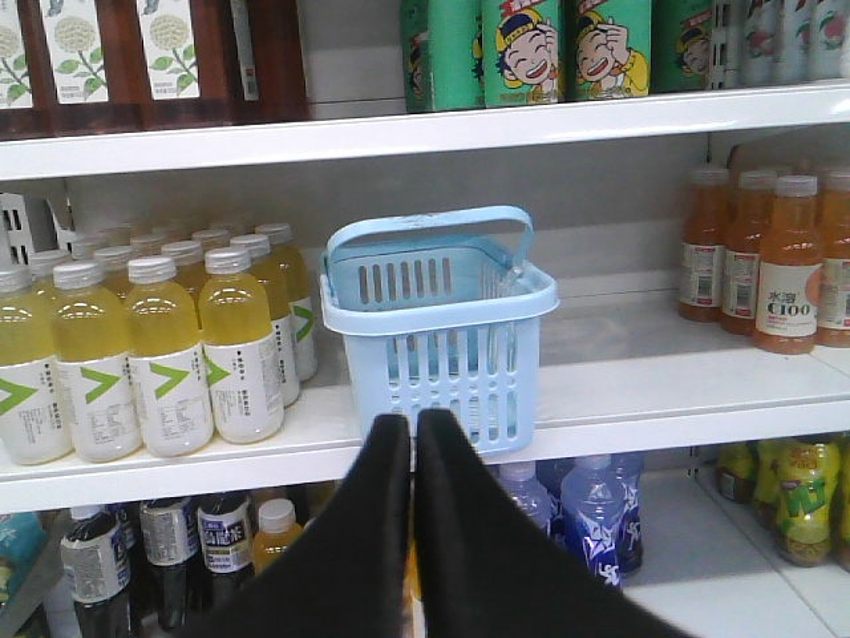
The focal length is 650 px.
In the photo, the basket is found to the right of the gripper.
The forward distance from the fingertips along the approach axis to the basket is 36.0cm.
